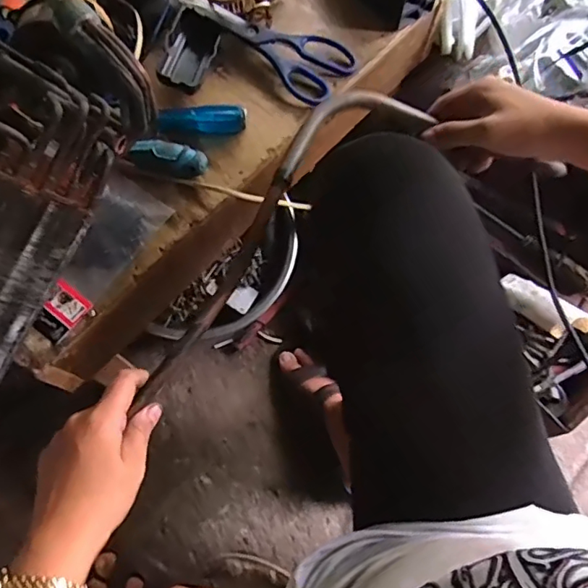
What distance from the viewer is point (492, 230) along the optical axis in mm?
807

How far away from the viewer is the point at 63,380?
52.2 centimetres

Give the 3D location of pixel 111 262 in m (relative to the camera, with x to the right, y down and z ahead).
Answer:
(-0.183, -0.031, 0.511)

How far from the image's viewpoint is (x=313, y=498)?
2.477ft

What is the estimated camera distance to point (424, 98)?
0.77 meters

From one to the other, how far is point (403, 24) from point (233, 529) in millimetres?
689

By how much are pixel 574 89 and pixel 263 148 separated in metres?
0.40

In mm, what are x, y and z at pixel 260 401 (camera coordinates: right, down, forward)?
(-53, 163, 793)

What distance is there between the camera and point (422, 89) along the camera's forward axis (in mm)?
775

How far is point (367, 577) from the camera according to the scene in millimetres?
387

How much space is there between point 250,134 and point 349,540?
416mm

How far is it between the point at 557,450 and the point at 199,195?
0.64 metres

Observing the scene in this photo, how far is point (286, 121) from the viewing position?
57.4 centimetres

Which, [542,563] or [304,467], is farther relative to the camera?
[304,467]

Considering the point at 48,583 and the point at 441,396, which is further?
the point at 441,396

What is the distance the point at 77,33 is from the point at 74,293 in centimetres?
24.9

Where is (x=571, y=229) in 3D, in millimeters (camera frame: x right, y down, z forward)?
(385, -90, 759)

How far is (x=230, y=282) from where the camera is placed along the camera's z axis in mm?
441

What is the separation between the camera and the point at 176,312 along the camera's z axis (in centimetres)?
75.3

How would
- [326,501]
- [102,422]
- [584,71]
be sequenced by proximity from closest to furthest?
[102,422] < [584,71] < [326,501]

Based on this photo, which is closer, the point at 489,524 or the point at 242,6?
the point at 489,524

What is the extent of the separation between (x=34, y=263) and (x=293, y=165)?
0.23 meters

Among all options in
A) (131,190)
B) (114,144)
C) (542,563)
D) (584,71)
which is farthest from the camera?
(584,71)
